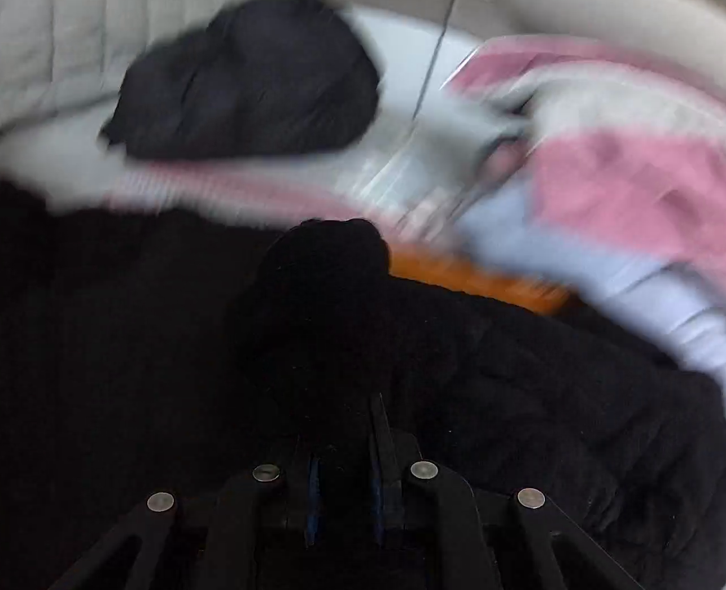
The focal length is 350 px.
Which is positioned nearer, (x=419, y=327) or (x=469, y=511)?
(x=469, y=511)

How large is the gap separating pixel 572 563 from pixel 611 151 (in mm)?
309

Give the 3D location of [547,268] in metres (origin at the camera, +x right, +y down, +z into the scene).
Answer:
(0.175, -0.027, 0.299)

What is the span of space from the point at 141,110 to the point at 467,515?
0.516 metres

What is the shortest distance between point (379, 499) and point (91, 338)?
0.520 feet

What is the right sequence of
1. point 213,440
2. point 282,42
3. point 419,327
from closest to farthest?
point 213,440
point 419,327
point 282,42

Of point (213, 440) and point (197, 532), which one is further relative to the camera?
point (213, 440)

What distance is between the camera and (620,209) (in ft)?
0.787

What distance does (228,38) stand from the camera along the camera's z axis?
0.382 m

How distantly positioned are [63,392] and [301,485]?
0.130 m

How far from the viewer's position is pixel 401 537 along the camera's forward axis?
2.45 inches

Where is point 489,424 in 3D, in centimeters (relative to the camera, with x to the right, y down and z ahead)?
(6.2, 6.1, 15.2)

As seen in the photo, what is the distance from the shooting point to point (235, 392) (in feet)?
0.482

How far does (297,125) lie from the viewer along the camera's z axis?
1.401ft

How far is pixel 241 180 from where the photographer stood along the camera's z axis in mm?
372

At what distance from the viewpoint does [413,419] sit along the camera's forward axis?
150 millimetres

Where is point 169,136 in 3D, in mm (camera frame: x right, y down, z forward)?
(-243, -207, 364)

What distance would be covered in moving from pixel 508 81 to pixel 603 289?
236 mm

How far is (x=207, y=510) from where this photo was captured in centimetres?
6.2

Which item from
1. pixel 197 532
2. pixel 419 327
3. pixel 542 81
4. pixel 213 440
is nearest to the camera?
pixel 197 532

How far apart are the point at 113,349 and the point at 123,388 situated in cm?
2.3

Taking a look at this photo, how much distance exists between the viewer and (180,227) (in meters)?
0.219

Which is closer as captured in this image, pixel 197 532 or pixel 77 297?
pixel 197 532
